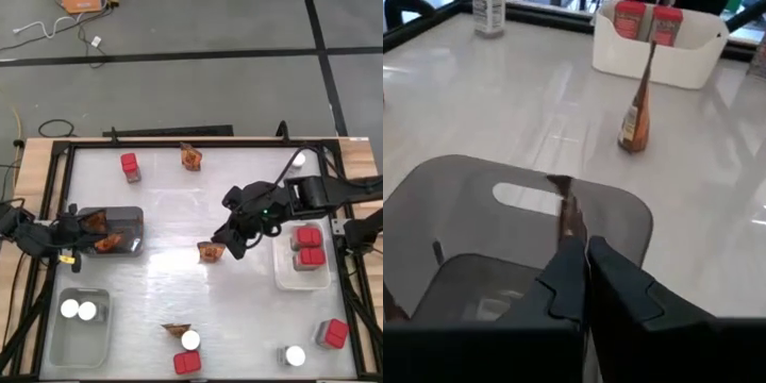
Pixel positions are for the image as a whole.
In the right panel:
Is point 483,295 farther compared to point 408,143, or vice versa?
point 408,143

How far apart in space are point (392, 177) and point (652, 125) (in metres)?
0.306

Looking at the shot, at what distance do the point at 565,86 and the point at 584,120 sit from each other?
3.72 inches

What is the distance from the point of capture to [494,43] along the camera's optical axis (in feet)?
1.958

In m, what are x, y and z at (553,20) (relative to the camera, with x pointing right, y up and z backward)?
(-0.043, 0.346, -0.698)

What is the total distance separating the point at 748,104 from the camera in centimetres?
52.7

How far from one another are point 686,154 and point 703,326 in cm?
38.3

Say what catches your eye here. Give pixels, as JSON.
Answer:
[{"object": "thin orange-brown packet", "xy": [569, 217]}]

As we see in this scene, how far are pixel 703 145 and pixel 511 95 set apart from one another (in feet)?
0.824

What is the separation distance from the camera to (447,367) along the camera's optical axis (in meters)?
0.035

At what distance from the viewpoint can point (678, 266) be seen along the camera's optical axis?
0.273 m

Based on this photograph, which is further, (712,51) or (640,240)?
(712,51)

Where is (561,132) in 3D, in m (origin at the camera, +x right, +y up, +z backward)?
(-0.016, 0.068, -0.401)

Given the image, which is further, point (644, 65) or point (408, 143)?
point (644, 65)

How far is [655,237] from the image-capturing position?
0.293m

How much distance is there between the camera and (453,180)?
210mm

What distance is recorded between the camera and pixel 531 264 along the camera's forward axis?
0.248m

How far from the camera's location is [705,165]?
1.279 feet
